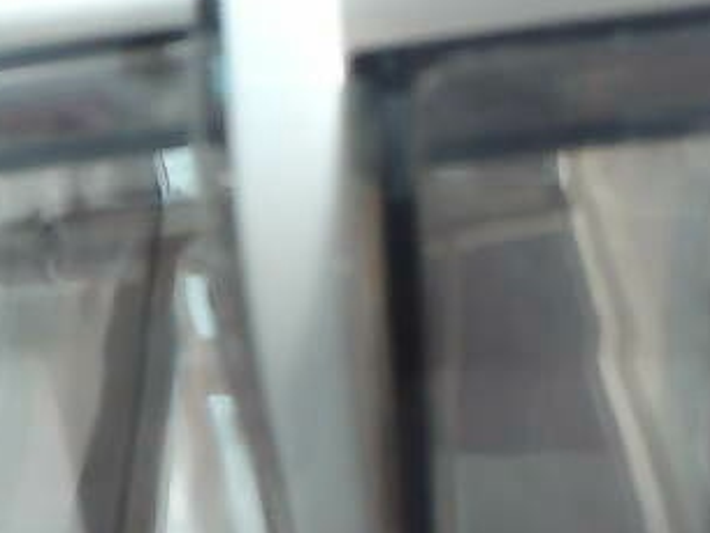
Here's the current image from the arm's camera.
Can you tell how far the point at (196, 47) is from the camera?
I'd say 67 mm.
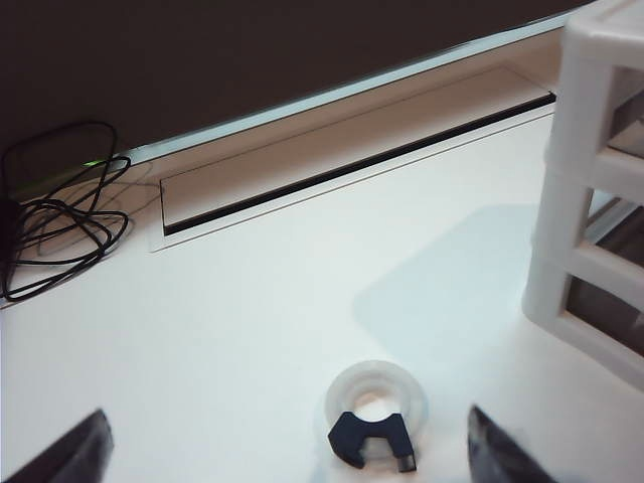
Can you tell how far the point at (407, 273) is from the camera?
I'd say 301 mm.
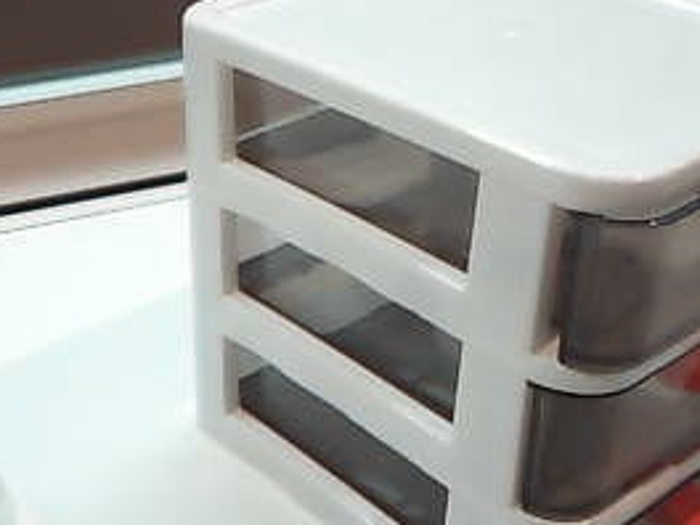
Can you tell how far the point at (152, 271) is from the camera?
I'd say 536 mm.
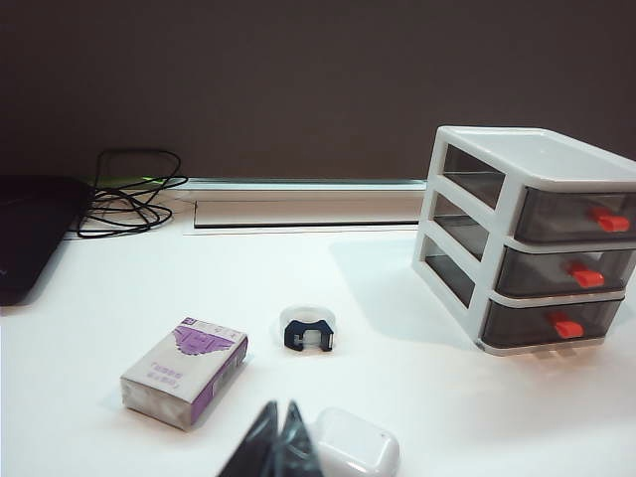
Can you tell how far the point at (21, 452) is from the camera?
I'd say 264 mm.
